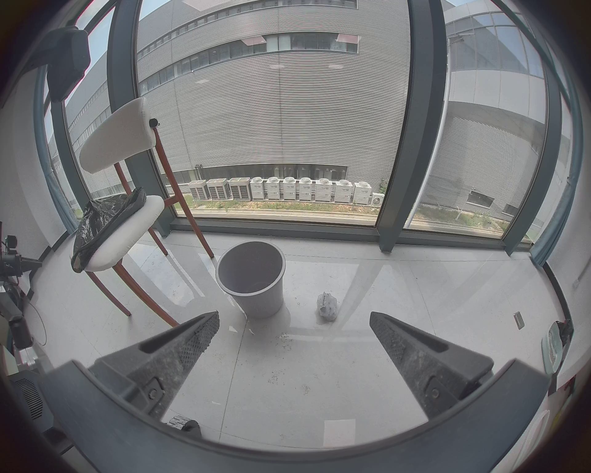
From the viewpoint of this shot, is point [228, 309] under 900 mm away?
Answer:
yes
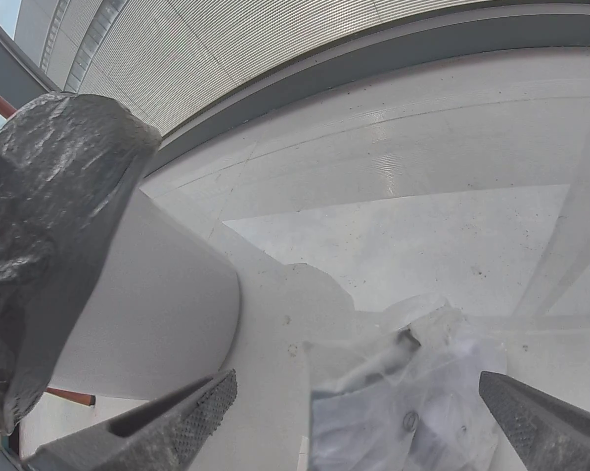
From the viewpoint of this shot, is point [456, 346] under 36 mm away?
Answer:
no
